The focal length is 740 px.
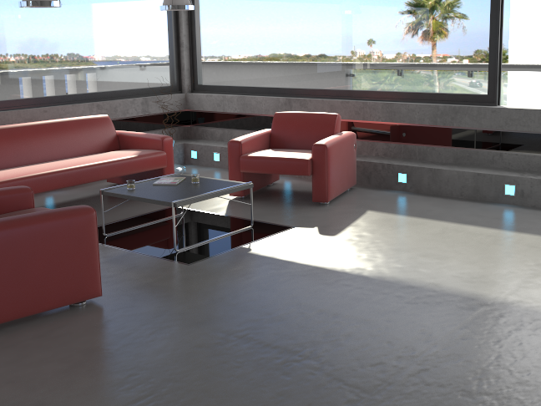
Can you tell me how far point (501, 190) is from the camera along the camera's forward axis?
7712mm

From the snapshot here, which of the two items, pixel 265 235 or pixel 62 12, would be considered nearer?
pixel 265 235

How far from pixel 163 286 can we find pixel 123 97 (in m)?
5.23

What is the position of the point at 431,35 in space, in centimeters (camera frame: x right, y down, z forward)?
(187, -194, 849)

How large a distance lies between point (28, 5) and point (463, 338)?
4971 millimetres

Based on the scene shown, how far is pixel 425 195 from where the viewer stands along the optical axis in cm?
821

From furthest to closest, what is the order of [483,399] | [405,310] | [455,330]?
[405,310], [455,330], [483,399]

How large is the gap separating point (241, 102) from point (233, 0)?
1.43 m

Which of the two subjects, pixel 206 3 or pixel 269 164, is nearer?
pixel 269 164

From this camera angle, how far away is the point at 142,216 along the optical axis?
7545 millimetres

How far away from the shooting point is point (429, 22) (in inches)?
333

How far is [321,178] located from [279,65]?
276cm

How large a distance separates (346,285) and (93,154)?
4074 mm

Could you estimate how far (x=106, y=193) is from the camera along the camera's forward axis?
22.0 ft

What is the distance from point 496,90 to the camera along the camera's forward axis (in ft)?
26.4

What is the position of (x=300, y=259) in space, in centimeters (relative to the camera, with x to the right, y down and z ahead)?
(24, 45, 598)

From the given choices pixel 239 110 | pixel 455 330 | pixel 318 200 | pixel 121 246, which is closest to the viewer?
pixel 455 330

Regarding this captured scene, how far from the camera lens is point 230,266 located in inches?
230

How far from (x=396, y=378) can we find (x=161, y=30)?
7794 millimetres

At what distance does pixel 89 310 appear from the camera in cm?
499

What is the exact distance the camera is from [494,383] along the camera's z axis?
3.80 m

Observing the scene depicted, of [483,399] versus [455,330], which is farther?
[455,330]

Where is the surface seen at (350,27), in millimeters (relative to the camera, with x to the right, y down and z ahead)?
(995, -2192, 9141)
